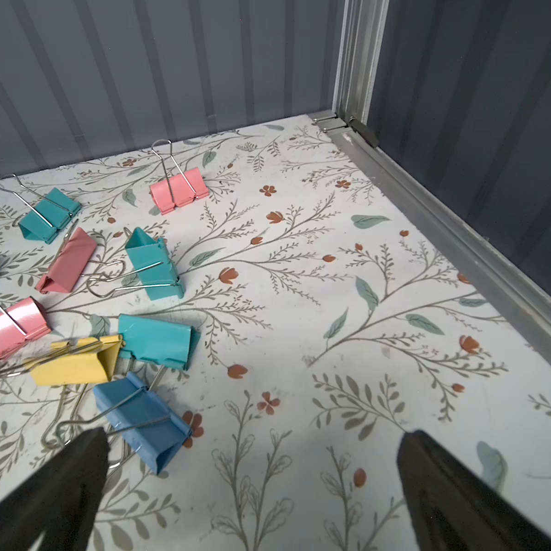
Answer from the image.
Question: Rebuilding this photo as paper cutout layers, should the pale yellow binder clip at x=87, y=364 be placed in front of the teal binder clip at x=47, y=219?
Answer: Yes.

Question: Swiping the teal binder clip at x=47, y=219 away from the gripper: right or left, from the camera's view?
Answer: Left.

Question: If the teal binder clip at x=47, y=219 slid straight away from the gripper, which way would it move across this image, left or right?
Answer: Left.

Question: To get the teal binder clip at x=47, y=219 sharp after focusing on the pale yellow binder clip at x=87, y=364, would the focus have to move farther out?
Answer: Yes.

